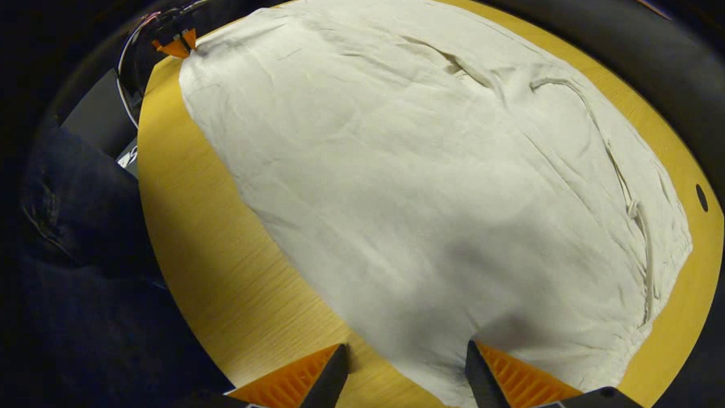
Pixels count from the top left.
Find the distance between the point at column 599, row 111 and the camera. [cm]
Answer:
20.2 centimeters
Give me the depth of the point at column 592, row 164. [cm]
Answer:
16.9 centimeters
Where along the depth axis is the point at column 261, row 386, counting from the camera in cm?
Answer:
8.4 centimeters
How far back from the lens is the point at column 285, row 91 in cm?
Answer:
22.1 centimeters
Give the depth of the point at column 180, row 253 relative to the camera. [cm]
Answer:
17.5 centimeters
The point at column 261, row 386 and the point at column 180, row 253: distance in cm?
Answer:
14.7 centimeters
Camera-to-point at column 235, row 354 range in cm?
Answer:
14.2 centimeters
What's the distance from my viewpoint to the point at column 224, row 276 in cm?
Answer:
16.3 centimeters
